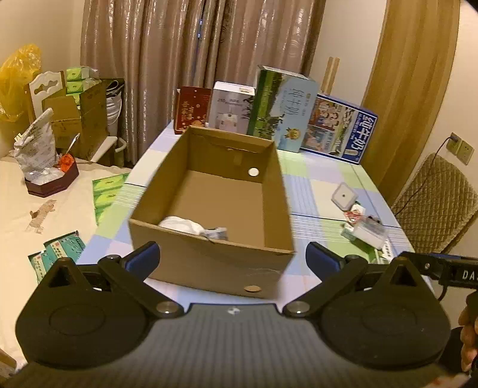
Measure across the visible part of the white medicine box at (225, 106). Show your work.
Actual size ≈ 13.6 cm
Edge pixels: (210, 103), (250, 111)
Size in pixels = √((250 - 210)² + (111 - 103)²) = 41 px
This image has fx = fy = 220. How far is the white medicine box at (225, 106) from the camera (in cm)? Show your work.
Depth = focal length · actual size / size in pixels = 220 · 13.6 / 41 = 73.0 cm
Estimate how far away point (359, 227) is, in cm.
46.1
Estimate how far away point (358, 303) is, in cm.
5.5
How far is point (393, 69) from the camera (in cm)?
66.4
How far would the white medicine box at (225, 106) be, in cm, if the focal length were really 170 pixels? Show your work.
Depth = focal length · actual size / size in pixels = 170 · 13.6 / 41 = 56.4 cm
